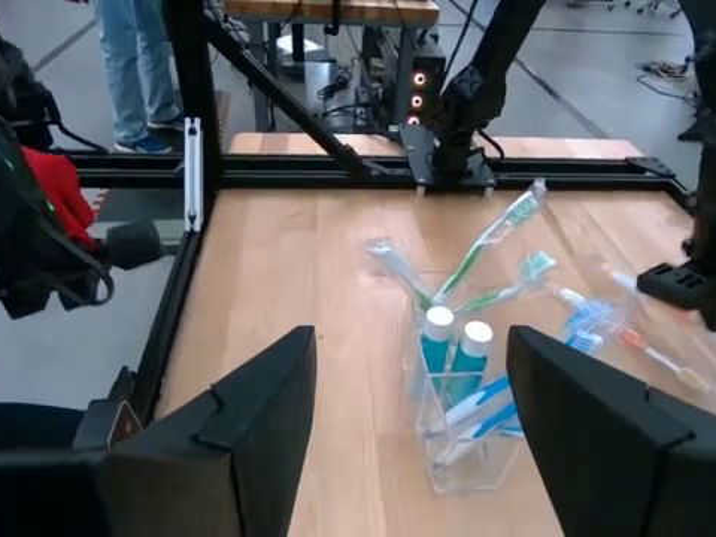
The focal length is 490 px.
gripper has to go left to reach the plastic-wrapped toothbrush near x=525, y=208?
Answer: No
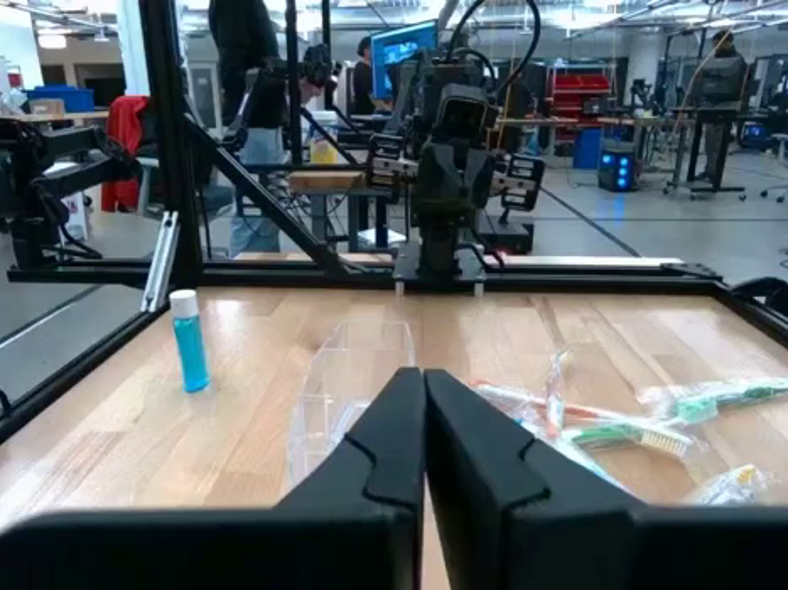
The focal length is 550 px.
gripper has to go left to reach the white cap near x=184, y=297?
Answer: Yes
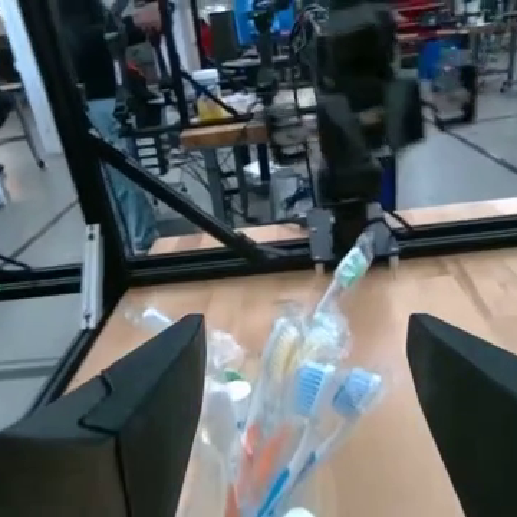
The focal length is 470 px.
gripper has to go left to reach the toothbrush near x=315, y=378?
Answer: No
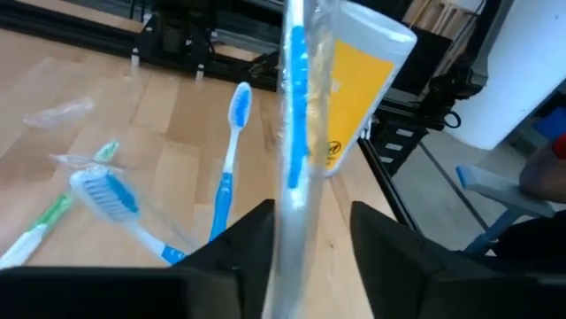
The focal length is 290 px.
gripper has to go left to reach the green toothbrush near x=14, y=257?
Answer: Yes
